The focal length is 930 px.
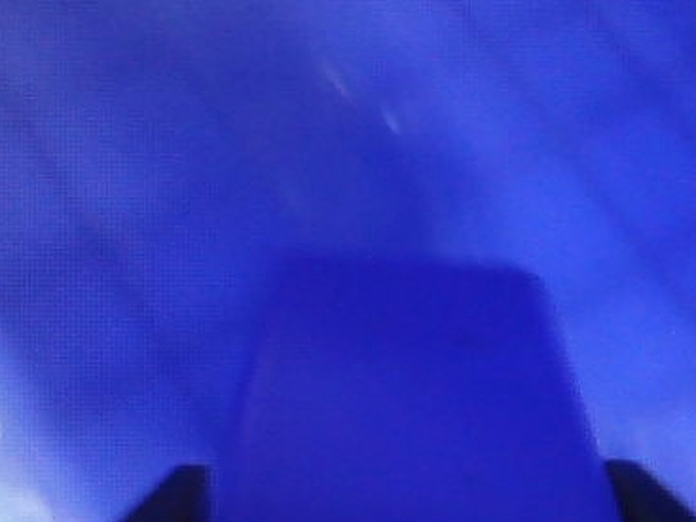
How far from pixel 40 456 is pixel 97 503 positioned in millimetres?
15

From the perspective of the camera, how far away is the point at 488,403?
0.10 metres

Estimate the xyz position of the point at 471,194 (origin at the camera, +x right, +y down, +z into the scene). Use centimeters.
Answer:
(2.9, -1.6, 22.3)

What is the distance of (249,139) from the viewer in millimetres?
223

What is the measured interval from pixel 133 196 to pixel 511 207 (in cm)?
8.7

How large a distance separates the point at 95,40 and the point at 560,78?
11.3 cm

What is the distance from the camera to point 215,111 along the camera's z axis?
22.4 cm

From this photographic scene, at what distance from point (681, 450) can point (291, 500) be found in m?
0.14

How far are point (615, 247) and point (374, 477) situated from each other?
0.14 m

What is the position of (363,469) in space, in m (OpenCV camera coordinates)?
(0.001, 0.021, 0.094)

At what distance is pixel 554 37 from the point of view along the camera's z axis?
0.24m

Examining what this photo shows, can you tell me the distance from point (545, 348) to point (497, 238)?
0.353 ft

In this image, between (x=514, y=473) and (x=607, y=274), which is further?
(x=607, y=274)

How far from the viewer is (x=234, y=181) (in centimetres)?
21.9

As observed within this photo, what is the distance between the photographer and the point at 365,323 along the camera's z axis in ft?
0.39

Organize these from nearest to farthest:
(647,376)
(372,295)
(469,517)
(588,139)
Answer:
(469,517) → (372,295) → (647,376) → (588,139)

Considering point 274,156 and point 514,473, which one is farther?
point 274,156

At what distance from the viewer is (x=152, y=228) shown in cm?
21.2

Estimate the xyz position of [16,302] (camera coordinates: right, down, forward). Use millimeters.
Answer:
(-70, 9, 204)

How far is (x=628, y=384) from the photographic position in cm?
20.9

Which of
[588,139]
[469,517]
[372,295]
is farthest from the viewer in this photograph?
[588,139]

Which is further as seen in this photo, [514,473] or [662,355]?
[662,355]

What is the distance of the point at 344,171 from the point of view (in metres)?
0.22
